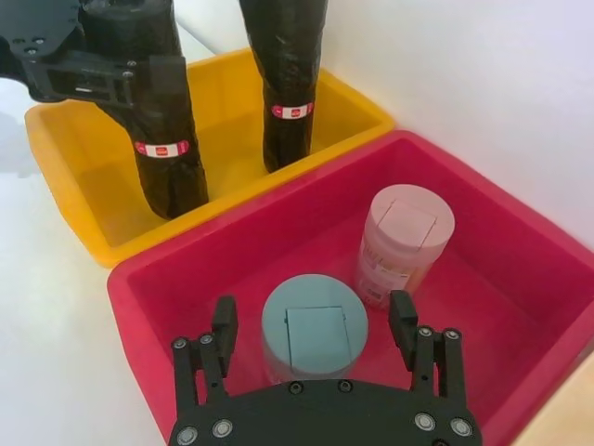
Longest side of the pink-lidded jar at pixel [404, 237] — how long (cm)?
I'd guess 8.5 cm.
How wide should I open the fingers to get around the pink-lidded jar at pixel [404, 237] (cm)?
4.4 cm or so.
Estimate depth: the pink-lidded jar at pixel [404, 237]. Report lengths in cm.
20.1 cm, roughly.
the depth at the blue-lidded jar at pixel [315, 335] (cm)?
Depth: 16.0 cm.
